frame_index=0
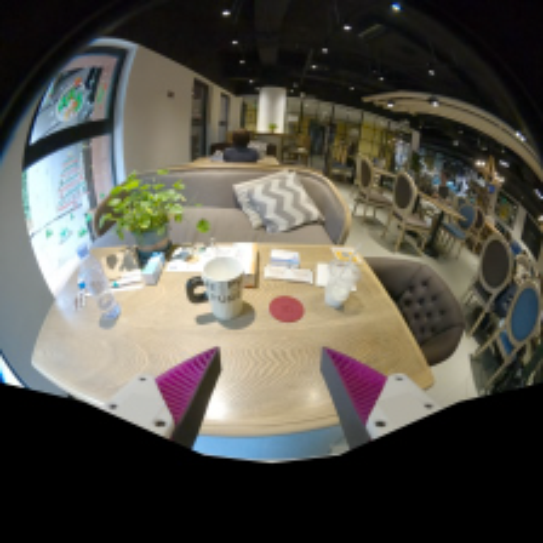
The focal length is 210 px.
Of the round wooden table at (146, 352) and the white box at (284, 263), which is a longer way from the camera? That would be the white box.
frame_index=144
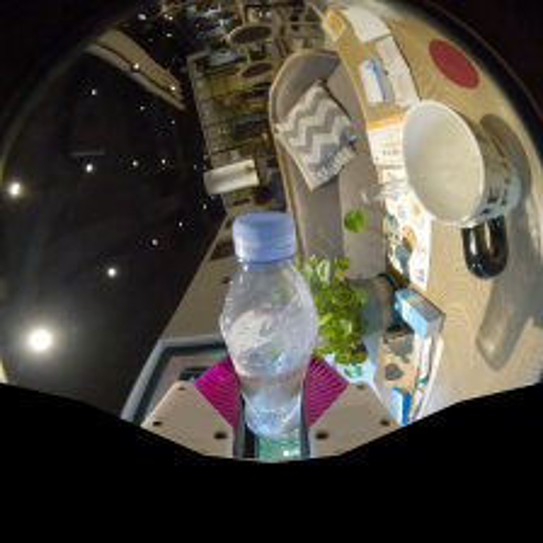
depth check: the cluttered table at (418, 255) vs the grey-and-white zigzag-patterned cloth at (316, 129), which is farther I think the grey-and-white zigzag-patterned cloth.
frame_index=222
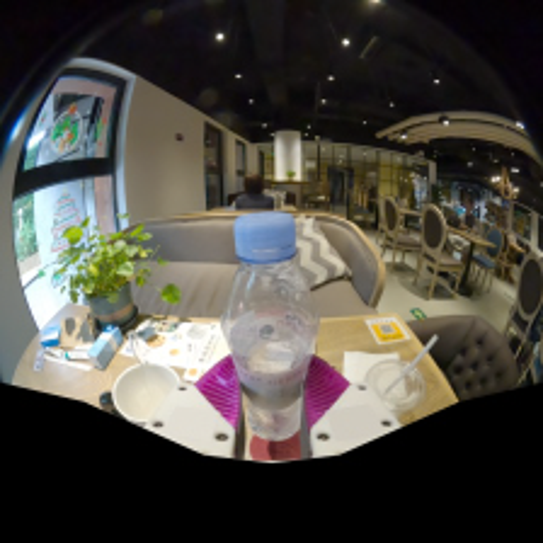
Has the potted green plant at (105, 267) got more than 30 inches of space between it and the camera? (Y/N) N
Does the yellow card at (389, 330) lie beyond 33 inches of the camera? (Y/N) N
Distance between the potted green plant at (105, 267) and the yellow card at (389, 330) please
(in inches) I'd say 27.3 inches.
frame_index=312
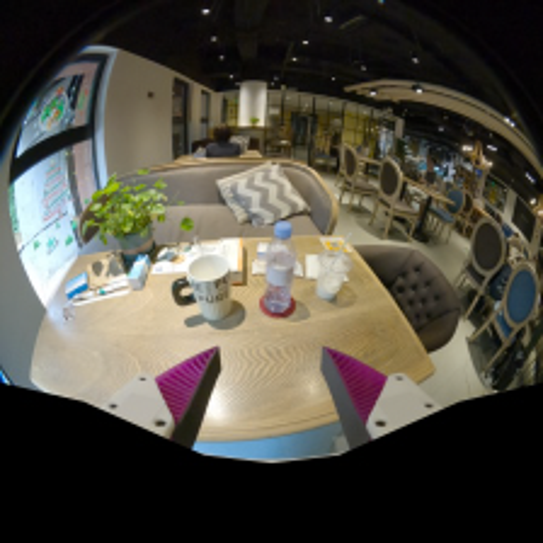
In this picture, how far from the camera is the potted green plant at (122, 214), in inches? 19.1 inches or so.
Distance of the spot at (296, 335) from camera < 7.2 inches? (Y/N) N
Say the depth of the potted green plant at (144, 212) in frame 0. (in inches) It's roughly 21.0 inches from the lens.
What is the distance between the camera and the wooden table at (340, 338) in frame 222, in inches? Maybe 17.7 inches.
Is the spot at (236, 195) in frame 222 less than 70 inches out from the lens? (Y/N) N
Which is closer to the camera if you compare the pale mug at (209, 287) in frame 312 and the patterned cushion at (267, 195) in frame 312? The pale mug is closer.
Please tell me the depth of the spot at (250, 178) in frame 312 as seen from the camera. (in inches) 53.5 inches, roughly.
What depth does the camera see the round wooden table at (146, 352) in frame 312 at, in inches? It's about 14.8 inches away.
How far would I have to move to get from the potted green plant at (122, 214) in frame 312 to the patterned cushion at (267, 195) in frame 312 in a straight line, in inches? Close to 38.6 inches.
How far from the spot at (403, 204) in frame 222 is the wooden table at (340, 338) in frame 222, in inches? Around 208.4 inches, point to point.
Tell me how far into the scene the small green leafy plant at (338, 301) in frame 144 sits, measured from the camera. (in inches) Around 15.7 inches.
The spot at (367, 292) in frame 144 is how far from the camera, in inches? Its depth is about 15.7 inches.
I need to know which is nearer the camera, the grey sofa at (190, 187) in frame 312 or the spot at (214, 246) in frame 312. The spot at (214, 246) in frame 312, by the look of it.
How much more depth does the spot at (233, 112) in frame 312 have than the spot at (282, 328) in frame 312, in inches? 175.0 inches.
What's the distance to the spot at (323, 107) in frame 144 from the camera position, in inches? Close to 31.3 inches.
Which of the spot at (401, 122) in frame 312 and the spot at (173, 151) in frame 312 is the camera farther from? The spot at (401, 122) in frame 312 is farther.
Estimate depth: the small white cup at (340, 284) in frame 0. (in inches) Roughly 20.5 inches.
